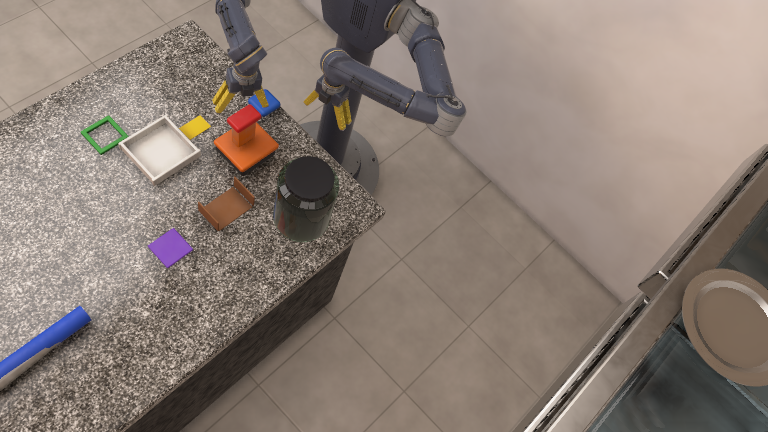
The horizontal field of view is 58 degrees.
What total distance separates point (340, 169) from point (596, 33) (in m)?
1.126

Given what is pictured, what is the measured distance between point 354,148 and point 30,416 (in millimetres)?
1948

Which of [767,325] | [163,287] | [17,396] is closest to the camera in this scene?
[767,325]

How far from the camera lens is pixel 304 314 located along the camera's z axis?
115.03 inches

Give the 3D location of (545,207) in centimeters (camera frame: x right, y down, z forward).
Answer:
(81.2, -4.3, 346.7)

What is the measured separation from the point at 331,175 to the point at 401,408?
135.4 centimetres

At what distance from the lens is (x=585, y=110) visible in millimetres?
2905

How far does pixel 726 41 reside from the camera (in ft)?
7.521

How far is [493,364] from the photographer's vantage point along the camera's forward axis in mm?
3189

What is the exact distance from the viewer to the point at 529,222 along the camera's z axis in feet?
11.760

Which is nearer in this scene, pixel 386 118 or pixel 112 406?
pixel 112 406

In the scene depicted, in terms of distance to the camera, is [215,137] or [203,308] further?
[215,137]

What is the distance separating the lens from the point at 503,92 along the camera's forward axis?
3195 millimetres

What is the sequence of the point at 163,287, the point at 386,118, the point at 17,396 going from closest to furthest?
the point at 17,396, the point at 163,287, the point at 386,118

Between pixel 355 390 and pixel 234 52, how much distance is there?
5.604 feet

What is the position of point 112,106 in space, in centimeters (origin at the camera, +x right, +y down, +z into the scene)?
(-92.7, -37.4, 235.4)

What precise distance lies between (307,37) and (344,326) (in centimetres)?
167.9

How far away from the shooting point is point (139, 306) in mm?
2064

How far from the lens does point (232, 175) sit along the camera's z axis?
232.6 cm

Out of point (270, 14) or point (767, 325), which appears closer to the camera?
point (767, 325)

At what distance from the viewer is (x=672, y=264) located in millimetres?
1617

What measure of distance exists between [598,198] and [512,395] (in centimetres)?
98.2

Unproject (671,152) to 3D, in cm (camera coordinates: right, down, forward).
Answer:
(113.2, -25.0, 271.6)
